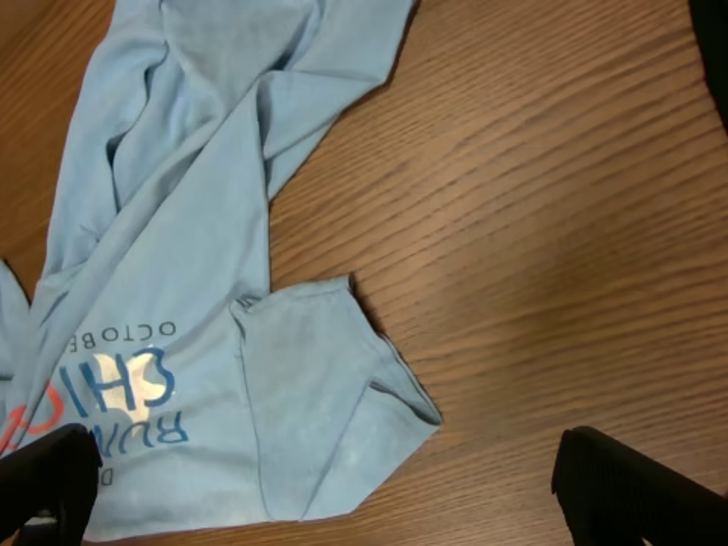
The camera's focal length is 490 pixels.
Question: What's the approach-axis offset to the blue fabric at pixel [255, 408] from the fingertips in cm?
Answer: 23.9cm.

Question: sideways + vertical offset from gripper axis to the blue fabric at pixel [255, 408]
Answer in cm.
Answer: 5.8cm to the left, 19.2cm down.

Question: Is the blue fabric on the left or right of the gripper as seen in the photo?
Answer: Left.

